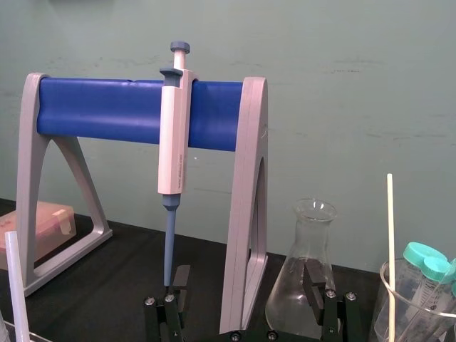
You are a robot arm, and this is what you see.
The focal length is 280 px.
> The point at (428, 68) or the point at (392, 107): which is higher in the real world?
The point at (428, 68)
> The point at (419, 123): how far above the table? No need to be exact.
~18 centimeters
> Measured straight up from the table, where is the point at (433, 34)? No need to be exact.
~34 centimeters
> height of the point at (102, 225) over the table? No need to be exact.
~3 centimeters
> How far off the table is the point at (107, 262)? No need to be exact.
~0 centimeters
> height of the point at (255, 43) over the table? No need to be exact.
~33 centimeters
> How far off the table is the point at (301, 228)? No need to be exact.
~13 centimeters
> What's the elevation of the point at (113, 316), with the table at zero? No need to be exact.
~0 centimeters
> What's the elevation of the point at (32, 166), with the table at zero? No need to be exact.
~17 centimeters
